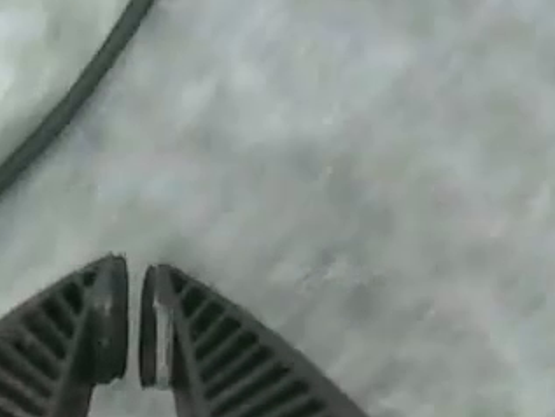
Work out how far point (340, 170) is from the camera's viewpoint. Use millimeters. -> about 170 mm
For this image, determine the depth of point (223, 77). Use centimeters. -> about 16.6 cm
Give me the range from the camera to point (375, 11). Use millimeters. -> about 189 mm
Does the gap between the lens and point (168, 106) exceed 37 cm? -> no
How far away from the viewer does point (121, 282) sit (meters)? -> about 0.124 m
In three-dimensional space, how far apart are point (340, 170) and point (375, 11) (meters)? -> about 0.044 m
